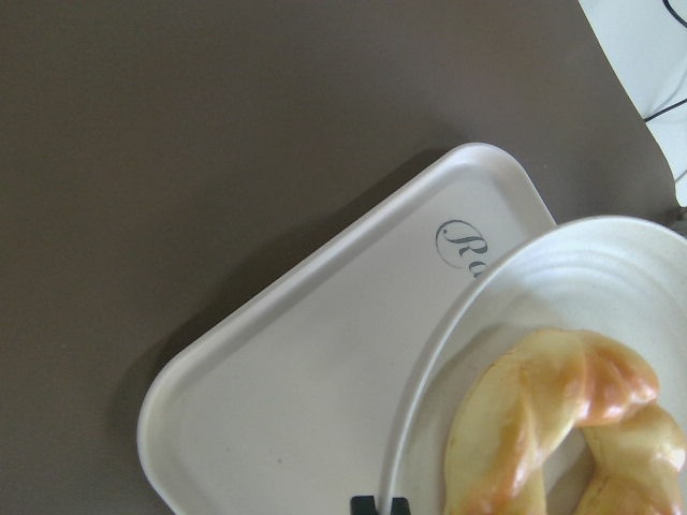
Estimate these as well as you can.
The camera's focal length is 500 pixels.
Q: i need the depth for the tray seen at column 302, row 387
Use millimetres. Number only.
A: 227
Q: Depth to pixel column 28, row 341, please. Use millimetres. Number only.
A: 186
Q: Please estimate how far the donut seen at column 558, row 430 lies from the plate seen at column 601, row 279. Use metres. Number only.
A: 0.071
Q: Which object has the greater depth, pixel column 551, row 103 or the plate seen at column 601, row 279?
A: pixel column 551, row 103
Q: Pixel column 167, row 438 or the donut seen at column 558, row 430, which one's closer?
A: donut seen at column 558, row 430
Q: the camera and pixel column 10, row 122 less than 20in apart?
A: Yes
